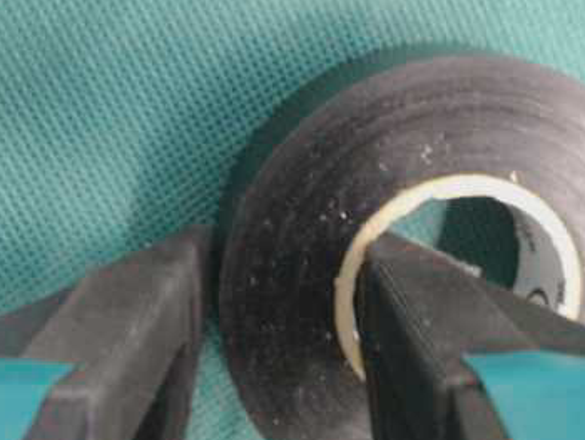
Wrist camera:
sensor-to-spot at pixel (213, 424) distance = 6.6 inches
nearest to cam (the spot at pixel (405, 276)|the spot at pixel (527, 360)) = the spot at pixel (527, 360)
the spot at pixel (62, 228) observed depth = 6.1 inches
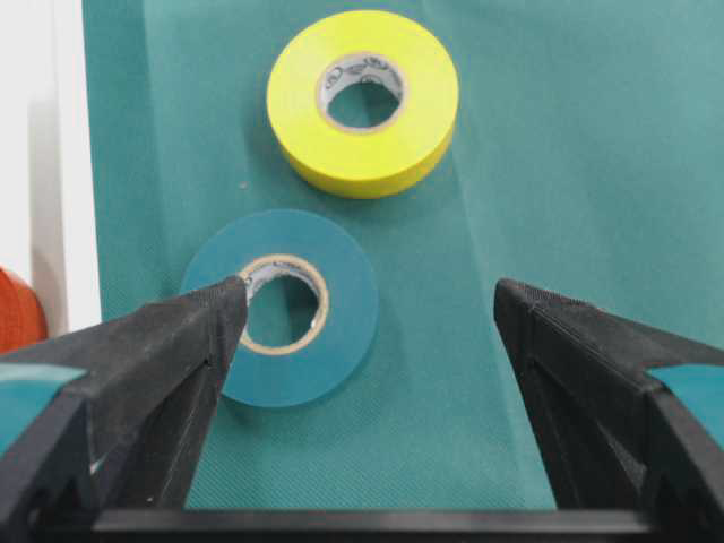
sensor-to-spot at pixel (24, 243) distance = 11.3 inches
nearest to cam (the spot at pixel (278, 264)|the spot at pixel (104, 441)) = the spot at pixel (104, 441)
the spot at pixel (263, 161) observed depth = 11.6 inches
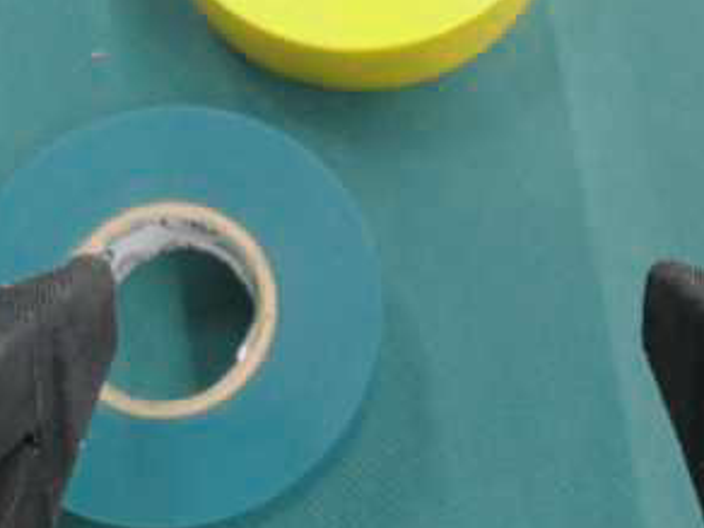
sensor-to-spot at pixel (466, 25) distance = 10.6 inches
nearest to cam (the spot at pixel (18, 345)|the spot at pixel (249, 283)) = the spot at pixel (18, 345)
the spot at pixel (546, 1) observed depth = 11.4 inches
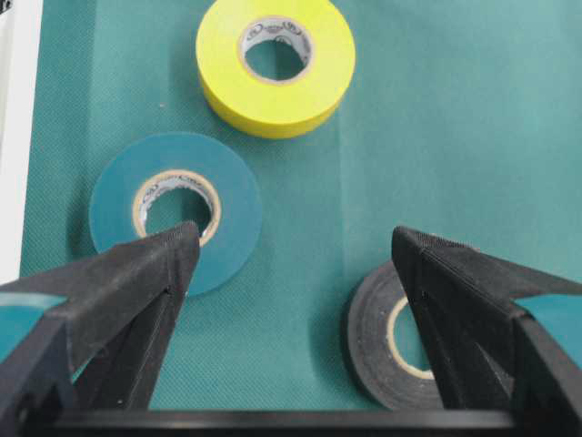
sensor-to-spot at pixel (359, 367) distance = 9.4 inches
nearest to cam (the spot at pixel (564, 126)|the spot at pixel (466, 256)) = the spot at pixel (466, 256)
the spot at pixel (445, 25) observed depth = 12.0 inches
